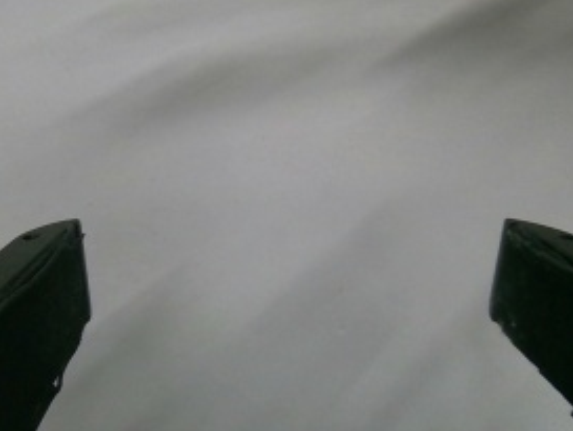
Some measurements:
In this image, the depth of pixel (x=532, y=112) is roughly 0.167 m.
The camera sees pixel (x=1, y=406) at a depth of 0.058 m.
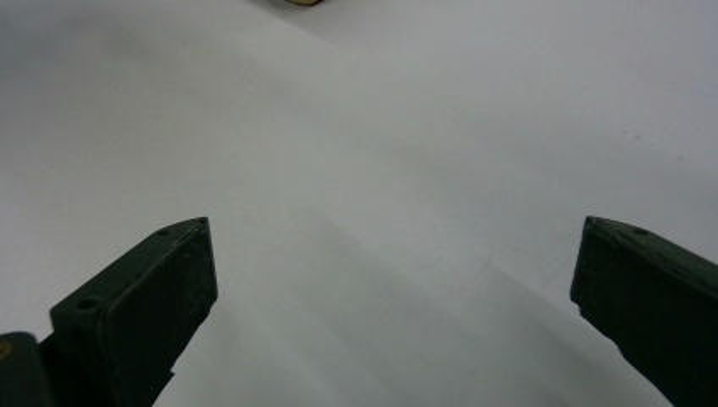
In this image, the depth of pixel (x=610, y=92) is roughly 0.159 m.
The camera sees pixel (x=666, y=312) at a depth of 0.066 m.
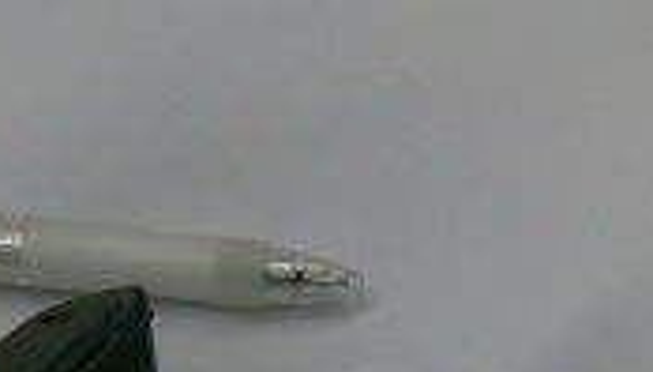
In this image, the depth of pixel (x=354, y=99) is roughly 0.173 m.
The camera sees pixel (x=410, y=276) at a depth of 0.146 m.
